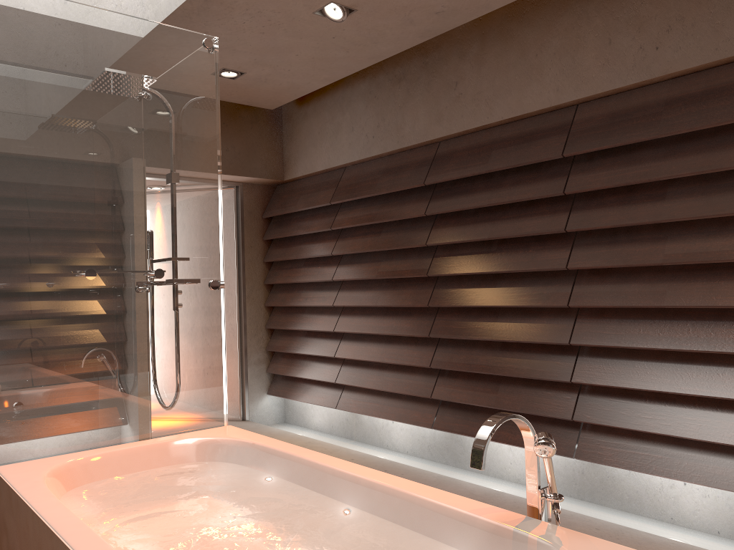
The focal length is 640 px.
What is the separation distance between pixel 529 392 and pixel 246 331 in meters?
2.68

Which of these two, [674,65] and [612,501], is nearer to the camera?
[674,65]

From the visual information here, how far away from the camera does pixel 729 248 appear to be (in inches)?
103

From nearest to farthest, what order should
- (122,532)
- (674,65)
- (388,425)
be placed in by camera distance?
1. (122,532)
2. (674,65)
3. (388,425)

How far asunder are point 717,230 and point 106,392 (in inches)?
102

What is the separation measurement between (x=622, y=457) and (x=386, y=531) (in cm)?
173

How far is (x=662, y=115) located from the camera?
2861 mm

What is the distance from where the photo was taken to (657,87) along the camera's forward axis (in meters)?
2.97

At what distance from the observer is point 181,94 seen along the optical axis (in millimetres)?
2682

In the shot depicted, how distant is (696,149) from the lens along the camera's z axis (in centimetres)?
276

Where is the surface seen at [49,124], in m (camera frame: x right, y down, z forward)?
(-1.17, -0.55, 2.35)

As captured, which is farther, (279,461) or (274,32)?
(274,32)

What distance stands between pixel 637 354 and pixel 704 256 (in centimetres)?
57

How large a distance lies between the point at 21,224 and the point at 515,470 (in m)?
2.82

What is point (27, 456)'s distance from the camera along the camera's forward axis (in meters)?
2.26

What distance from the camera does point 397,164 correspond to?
4.30 meters

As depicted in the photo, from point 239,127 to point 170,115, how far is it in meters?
2.49

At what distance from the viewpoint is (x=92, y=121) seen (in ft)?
8.03

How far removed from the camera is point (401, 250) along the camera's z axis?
14.0ft

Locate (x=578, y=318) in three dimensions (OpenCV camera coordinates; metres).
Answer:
(1.07, 0.22, 3.21)

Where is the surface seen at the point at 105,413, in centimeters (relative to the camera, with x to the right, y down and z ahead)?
(-100, 53, 244)

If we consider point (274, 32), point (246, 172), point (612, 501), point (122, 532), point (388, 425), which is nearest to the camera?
point (122, 532)

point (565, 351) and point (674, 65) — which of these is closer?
point (674, 65)
